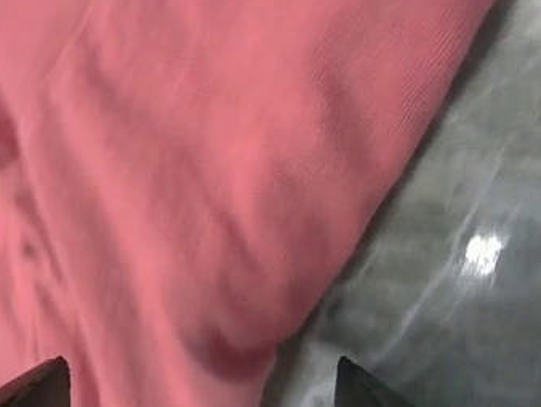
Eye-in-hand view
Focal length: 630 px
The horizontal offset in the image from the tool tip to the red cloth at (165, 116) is 0.9 centimetres left.
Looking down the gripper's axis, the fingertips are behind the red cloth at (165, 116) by 4.8 centimetres.
